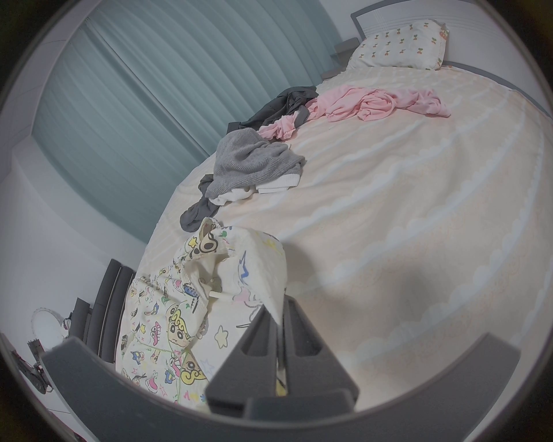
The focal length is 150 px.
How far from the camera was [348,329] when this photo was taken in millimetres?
98

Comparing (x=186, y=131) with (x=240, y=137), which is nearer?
(x=240, y=137)

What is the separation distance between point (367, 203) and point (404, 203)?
4.1cm

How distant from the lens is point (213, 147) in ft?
4.09

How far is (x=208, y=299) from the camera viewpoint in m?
0.18

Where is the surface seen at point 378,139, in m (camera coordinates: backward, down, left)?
(-0.204, -0.140, -0.174)

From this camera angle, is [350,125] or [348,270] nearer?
[348,270]

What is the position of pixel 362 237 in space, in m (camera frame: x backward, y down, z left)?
(-0.137, 0.016, -0.087)

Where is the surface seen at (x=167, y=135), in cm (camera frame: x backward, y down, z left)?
(-104.6, -77.9, 98.6)

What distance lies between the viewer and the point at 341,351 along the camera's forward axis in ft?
0.30

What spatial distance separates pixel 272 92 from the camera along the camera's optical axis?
1.03m

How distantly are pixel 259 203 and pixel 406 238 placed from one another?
0.22 m

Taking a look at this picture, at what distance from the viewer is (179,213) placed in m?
0.56

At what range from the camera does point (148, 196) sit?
4.517 feet

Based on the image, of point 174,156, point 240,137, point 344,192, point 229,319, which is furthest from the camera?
point 174,156

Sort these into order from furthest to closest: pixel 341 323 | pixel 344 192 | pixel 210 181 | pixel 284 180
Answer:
pixel 210 181 > pixel 284 180 > pixel 344 192 > pixel 341 323

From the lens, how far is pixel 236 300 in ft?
0.54

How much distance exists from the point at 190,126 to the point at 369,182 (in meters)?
1.47

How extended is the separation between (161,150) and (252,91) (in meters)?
0.99

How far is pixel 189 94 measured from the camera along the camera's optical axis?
87.8 centimetres

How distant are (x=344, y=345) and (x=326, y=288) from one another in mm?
53

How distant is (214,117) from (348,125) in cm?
124.9

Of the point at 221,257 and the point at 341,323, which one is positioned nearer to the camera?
the point at 341,323
